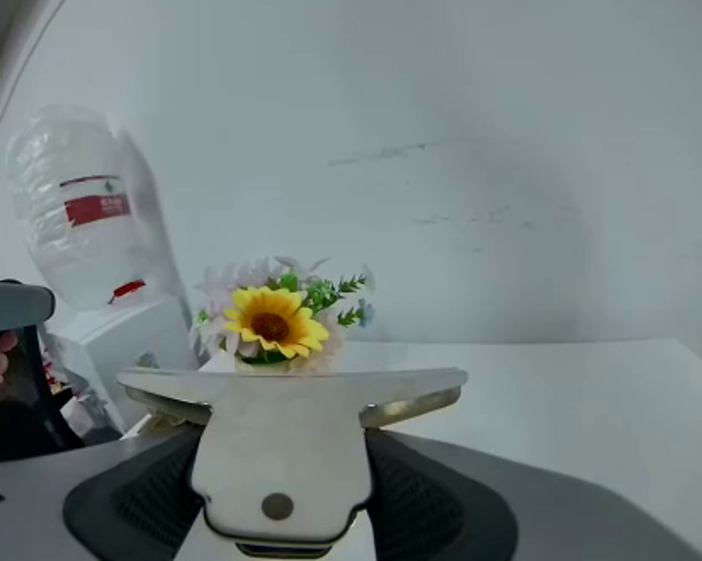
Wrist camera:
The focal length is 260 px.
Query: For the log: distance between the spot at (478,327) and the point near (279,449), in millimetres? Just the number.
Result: 462
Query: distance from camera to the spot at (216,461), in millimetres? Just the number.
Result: 63
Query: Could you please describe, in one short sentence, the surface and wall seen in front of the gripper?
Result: There is a plain white tabletop against a white wall with a few dark scuff marks.
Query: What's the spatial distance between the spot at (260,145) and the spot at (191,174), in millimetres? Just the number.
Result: 185
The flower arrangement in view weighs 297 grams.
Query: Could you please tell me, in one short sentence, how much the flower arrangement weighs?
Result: The flower arrangement weighs 297 grams.
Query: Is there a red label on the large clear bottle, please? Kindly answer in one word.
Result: Yes
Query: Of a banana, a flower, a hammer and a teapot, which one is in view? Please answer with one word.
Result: Flower
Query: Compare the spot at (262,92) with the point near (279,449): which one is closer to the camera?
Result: point near (279,449)
